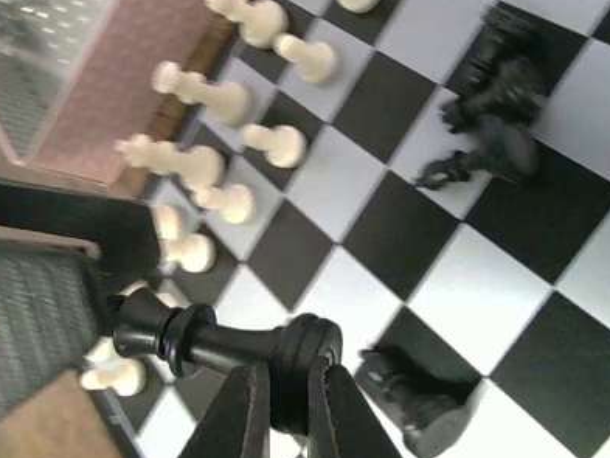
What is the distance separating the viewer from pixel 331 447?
0.069 meters

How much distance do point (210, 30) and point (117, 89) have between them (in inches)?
2.16

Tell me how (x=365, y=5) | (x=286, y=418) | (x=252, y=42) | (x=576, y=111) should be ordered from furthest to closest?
(x=252, y=42), (x=365, y=5), (x=576, y=111), (x=286, y=418)

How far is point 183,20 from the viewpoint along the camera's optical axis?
0.941 ft

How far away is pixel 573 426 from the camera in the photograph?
0.162 m

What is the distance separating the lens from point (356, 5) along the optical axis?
0.215 meters

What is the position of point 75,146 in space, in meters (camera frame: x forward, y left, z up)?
(0.296, 0.115, 0.041)

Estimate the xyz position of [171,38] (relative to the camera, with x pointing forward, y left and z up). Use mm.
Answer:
(289, 66, 94)

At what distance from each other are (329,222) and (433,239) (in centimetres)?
4.0

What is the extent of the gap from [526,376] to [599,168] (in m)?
0.060

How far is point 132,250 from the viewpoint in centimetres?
13.6

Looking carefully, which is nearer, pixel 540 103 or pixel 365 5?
pixel 540 103

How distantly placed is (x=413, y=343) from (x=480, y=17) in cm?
10.5

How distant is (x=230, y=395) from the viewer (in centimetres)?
8.1

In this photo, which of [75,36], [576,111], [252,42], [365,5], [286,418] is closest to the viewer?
[286,418]

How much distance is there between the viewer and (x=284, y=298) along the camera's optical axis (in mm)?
224

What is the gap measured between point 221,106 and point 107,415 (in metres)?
0.150

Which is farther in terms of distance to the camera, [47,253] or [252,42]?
[252,42]

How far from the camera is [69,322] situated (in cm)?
8.8

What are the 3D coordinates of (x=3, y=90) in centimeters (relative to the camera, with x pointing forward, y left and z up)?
(36.1, 18.7, 8.6)

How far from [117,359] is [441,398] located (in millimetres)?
162

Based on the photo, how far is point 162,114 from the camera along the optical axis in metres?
0.310

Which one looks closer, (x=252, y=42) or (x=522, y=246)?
(x=522, y=246)
